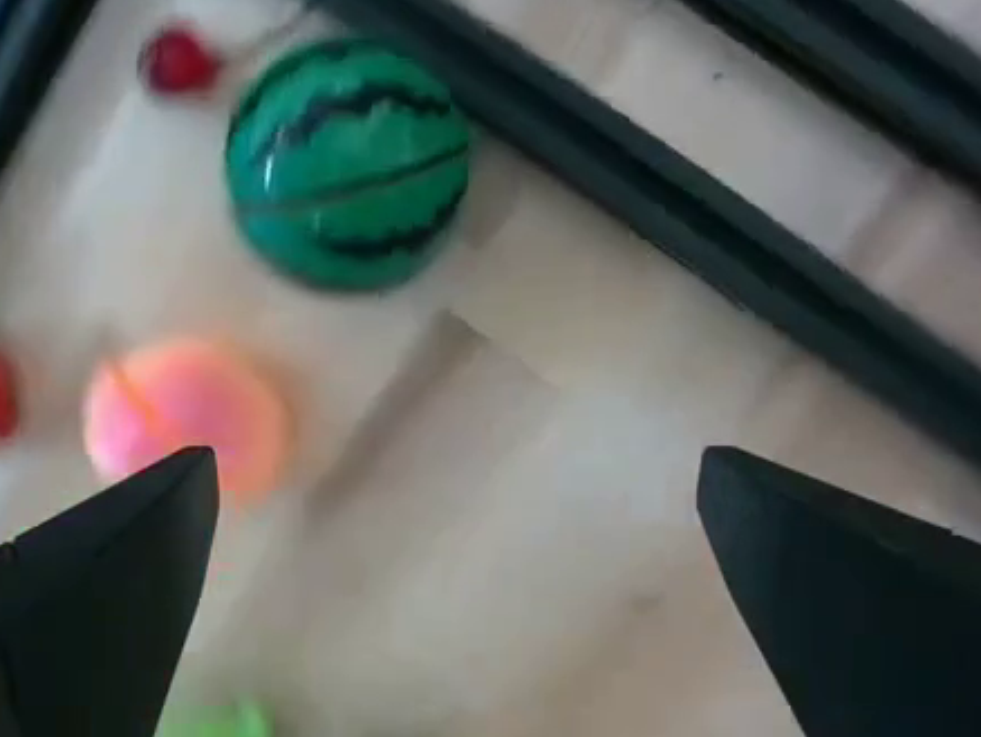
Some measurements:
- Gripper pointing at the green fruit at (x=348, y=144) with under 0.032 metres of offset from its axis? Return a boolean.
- false
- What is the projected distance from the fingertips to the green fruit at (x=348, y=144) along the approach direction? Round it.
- 0.07 metres from the fingertips.
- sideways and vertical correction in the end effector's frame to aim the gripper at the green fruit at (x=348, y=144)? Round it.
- It's 0.02 metres to the left and 0.04 metres up in the gripper's frame.
